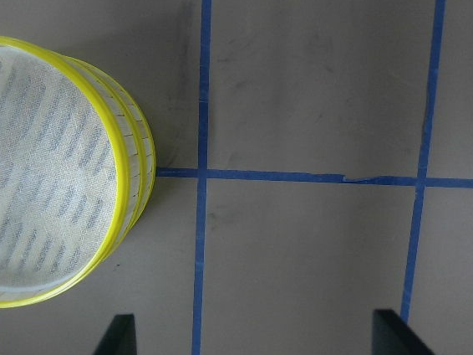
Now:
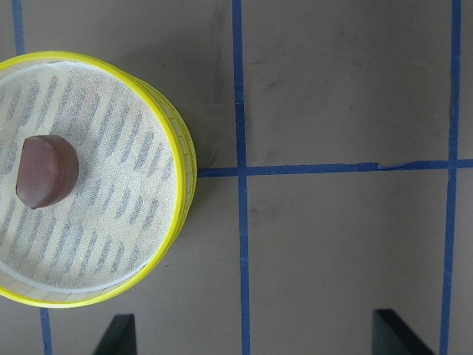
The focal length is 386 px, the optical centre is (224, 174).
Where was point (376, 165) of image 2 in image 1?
[342, 177]
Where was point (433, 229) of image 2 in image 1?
[395, 247]
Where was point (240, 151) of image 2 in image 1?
[201, 152]
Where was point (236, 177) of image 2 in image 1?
[196, 179]
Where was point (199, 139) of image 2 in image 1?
[159, 136]
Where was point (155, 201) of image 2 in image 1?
[100, 201]
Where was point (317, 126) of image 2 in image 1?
[283, 132]
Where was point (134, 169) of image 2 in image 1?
[80, 166]
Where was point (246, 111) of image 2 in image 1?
[210, 111]
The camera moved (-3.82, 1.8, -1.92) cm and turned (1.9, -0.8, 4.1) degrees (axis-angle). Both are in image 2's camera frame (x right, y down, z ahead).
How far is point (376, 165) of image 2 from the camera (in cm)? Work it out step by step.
Match in image 1: (342, 177)
Lens distortion: small
With the camera's turn undone = (342, 177) rotated by (-1.9, 0.8, -4.1) degrees = (348, 181)
Disparity in x = 348 - 376 = -28 px
Pixels from centre = 348 - 224 = 124 px
Depth = (focal length * move right - pixels from centre * move ahead) / disparity = (386 * (-3.82) - 124 * (-1.92)) / (-28) = (-1474.52 - (-238.08)) / (-28) = -1236.44 / (-28) = 44.2 cm
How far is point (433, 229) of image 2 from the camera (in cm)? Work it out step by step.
Match in image 1: (395, 247)
Lens distortion: small
With the camera's turn undone = (395, 247) rotated by (-1.9, 0.8, -4.1) degrees = (408, 248)
Disparity in x = 408 - 433 = -25 px
Pixels from centre = 408 - 224 = 184 px
Depth = (focal length * move right - pixels from centre * move ahead) / disparity = (386 * (-3.82) - 184 * (-1.92)) / (-25) = (-1474.52 - (-353.28)) / (-25) = -1121.24 / (-25) = 44.8 cm
